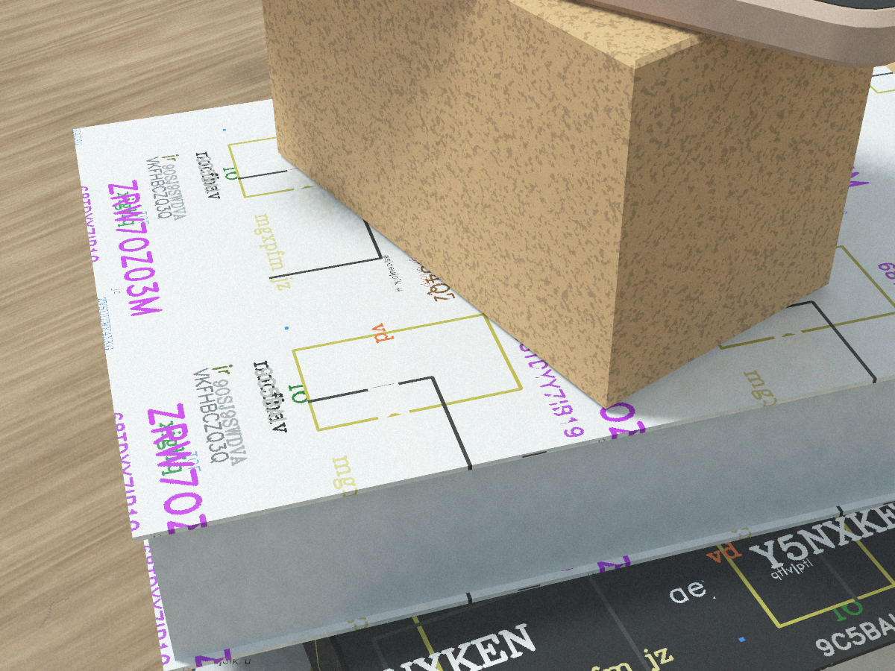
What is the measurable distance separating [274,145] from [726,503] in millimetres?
119

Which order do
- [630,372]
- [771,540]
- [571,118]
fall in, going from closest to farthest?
[571,118] < [630,372] < [771,540]

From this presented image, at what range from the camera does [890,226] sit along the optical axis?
258 mm

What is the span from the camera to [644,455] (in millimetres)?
222

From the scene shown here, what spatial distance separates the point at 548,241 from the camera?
0.21 m

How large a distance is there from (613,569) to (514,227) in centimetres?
6.3

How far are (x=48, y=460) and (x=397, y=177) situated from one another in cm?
12.4

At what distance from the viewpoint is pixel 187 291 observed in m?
0.24

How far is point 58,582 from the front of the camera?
0.29 meters

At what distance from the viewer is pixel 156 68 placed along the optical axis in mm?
461

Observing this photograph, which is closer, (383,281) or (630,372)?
(630,372)

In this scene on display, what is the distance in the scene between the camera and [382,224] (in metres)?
0.26

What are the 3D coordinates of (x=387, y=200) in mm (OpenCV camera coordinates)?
(-11, -25, 249)

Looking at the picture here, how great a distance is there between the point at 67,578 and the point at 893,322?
17.5 cm

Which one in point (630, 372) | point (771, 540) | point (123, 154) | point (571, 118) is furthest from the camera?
point (123, 154)

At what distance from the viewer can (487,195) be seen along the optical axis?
0.22 meters

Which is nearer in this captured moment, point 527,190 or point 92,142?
point 527,190

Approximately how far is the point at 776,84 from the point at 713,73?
0.02m

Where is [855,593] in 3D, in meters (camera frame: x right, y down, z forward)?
(0.069, 0.044, 0.231)

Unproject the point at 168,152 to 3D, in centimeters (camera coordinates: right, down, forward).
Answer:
(-5.8, -3.8, 28.1)

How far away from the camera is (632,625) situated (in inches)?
8.91

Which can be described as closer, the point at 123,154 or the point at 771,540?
the point at 771,540

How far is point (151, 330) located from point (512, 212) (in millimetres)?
67
